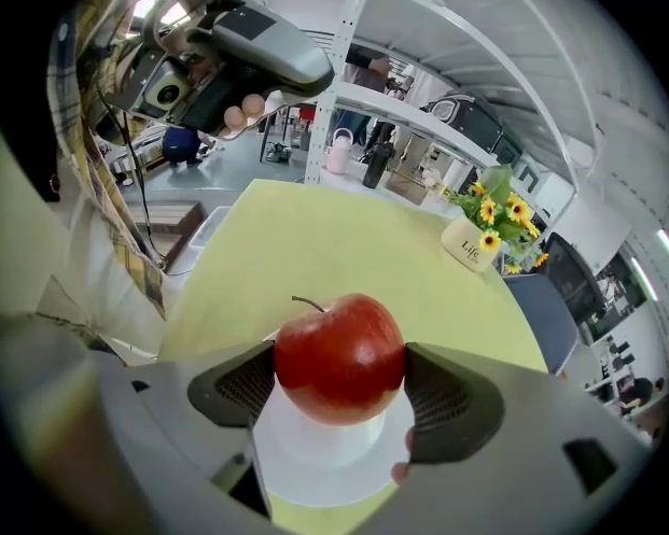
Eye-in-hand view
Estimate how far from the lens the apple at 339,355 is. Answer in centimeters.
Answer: 6.3 cm
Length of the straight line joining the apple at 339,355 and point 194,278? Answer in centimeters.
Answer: 18.6 cm
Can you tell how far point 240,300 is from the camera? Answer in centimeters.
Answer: 15.3 cm
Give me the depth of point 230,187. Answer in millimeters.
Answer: 1233 mm
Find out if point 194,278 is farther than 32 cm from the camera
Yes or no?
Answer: no
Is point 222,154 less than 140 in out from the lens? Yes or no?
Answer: yes
